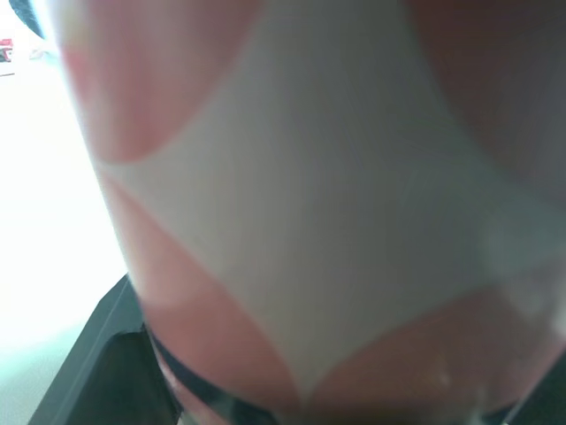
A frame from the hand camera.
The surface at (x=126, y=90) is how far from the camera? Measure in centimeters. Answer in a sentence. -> The camera depth at the surface at (x=126, y=90) is 5.1 cm.
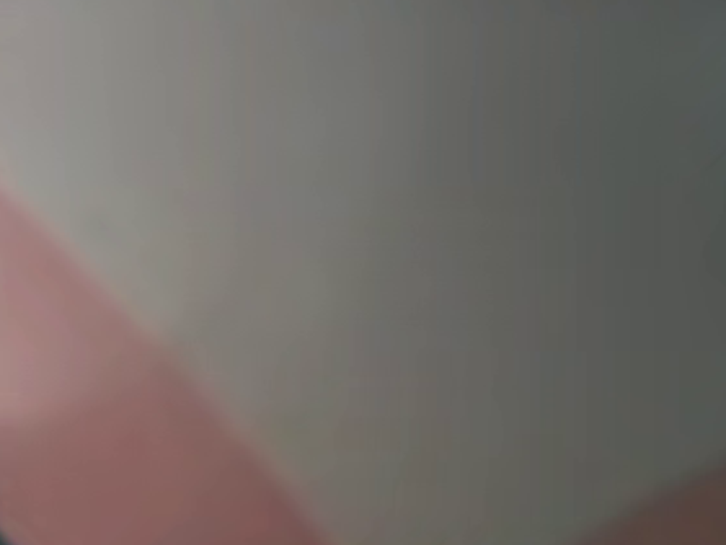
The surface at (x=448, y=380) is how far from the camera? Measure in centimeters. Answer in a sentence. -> The camera depth at the surface at (x=448, y=380) is 5.7 cm.
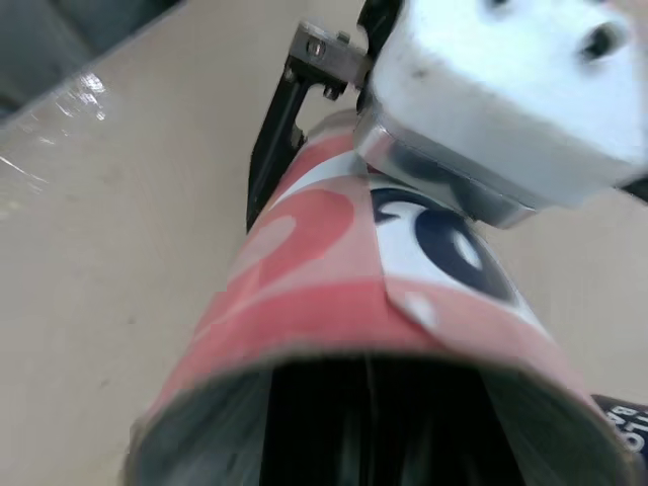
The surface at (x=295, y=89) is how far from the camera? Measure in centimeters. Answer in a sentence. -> The camera depth at the surface at (x=295, y=89) is 13.4 cm.
